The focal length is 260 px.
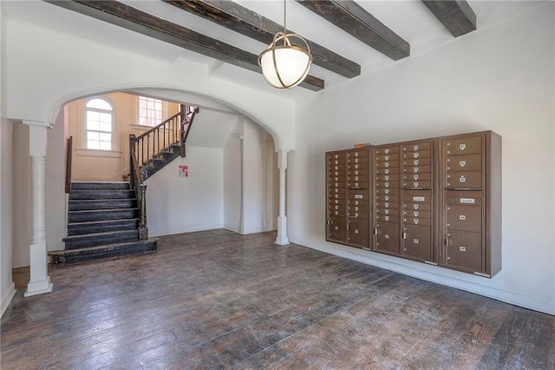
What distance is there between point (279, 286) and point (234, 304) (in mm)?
697

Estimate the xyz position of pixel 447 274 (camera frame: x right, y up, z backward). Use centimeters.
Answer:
(218, -114, -334)

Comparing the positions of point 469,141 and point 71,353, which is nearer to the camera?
point 71,353

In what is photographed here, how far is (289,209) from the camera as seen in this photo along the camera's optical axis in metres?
5.80

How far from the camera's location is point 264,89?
4891mm

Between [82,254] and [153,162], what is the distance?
2.87 meters

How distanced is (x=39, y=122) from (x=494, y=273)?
5.38 metres

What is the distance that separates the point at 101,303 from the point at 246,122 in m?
4.96

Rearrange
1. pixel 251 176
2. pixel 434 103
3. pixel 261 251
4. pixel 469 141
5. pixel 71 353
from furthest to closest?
pixel 251 176, pixel 261 251, pixel 434 103, pixel 469 141, pixel 71 353

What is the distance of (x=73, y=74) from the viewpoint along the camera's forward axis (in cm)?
324

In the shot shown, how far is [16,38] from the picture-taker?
9.63 feet

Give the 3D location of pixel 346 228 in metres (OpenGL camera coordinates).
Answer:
(1.08, -0.68, -4.06)

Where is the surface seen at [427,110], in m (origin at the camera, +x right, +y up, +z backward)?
(2.04, 1.01, -3.53)

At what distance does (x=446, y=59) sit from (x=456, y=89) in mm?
429

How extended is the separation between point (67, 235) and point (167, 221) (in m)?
2.21

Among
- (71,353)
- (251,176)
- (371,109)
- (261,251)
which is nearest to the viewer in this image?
(71,353)

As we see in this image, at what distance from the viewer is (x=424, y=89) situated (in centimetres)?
356

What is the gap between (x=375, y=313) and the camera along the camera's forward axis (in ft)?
8.63

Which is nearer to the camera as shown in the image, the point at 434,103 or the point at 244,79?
the point at 434,103

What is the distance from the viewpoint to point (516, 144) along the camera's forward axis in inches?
111

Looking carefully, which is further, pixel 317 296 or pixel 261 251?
pixel 261 251

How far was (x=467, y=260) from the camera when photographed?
110 inches

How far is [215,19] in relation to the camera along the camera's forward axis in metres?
2.76
